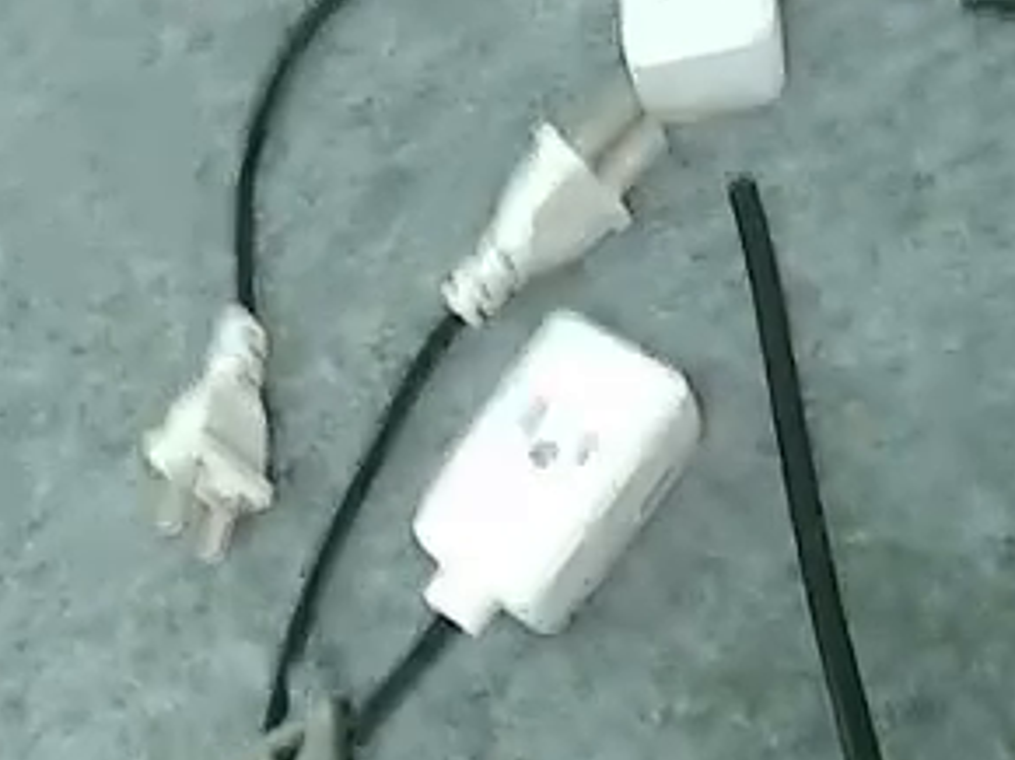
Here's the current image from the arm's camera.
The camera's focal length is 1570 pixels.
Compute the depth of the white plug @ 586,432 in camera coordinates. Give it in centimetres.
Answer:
Approximately 27cm
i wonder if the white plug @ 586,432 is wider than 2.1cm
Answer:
Yes
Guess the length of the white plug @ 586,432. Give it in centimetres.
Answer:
Approximately 6cm
